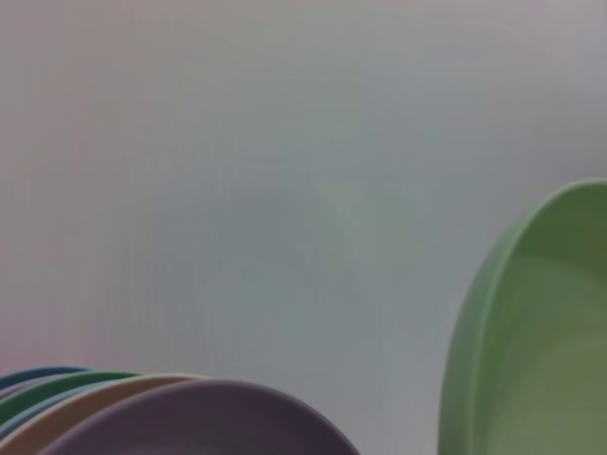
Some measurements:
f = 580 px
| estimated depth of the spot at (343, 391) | 520 mm. |
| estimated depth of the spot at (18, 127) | 417 mm. |
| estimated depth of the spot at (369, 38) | 602 mm. |
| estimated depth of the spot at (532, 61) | 735 mm. |
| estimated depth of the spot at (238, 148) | 505 mm. |
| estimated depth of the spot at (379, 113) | 594 mm. |
